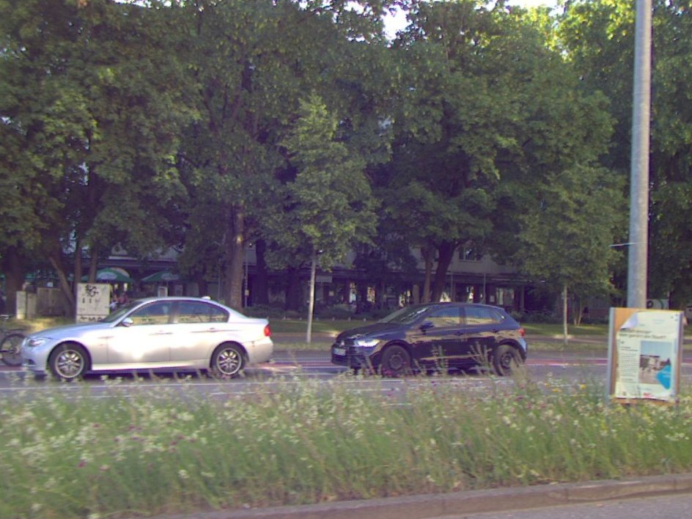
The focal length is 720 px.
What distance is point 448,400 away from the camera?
6410 mm

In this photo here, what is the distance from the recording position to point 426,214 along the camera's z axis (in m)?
27.3

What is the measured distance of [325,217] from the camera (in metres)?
21.9

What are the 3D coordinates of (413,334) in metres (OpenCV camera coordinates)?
(1.28, 1.41, 14.12)

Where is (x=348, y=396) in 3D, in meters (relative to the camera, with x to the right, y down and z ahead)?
(0.01, 1.25, 6.84)

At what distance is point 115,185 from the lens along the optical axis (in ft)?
74.5

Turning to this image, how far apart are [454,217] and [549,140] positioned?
435 centimetres

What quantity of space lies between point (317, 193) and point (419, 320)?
8.38m

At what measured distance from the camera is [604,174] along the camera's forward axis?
107ft

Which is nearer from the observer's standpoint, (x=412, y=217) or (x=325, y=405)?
(x=325, y=405)

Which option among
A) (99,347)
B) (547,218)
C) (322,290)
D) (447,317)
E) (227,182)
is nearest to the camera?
(99,347)

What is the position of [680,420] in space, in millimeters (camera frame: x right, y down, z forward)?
(2955, 1379, 6647)

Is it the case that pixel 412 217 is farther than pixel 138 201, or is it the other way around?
pixel 412 217

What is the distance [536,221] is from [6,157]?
18.3 m

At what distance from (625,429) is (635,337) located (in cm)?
151

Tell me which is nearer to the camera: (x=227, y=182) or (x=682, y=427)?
(x=682, y=427)

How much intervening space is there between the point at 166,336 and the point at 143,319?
1.54 meters

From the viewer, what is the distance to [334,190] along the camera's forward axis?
72.3 ft

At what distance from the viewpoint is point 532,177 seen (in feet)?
92.6

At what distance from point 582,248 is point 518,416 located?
20.9 meters

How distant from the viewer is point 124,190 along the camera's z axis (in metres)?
22.2

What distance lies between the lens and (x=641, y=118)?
294 inches

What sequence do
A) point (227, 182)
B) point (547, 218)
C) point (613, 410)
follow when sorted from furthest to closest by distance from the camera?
1. point (547, 218)
2. point (227, 182)
3. point (613, 410)
